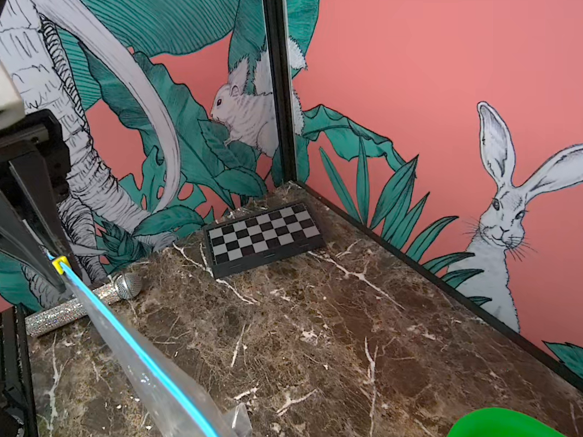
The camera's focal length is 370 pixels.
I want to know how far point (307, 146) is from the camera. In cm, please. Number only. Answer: 92.5
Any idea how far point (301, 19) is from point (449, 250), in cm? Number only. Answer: 50.2
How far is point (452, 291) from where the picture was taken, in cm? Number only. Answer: 68.2
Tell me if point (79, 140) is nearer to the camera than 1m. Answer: Yes
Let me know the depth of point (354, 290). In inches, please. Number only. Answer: 27.3
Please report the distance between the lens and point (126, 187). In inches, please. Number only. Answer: 30.6
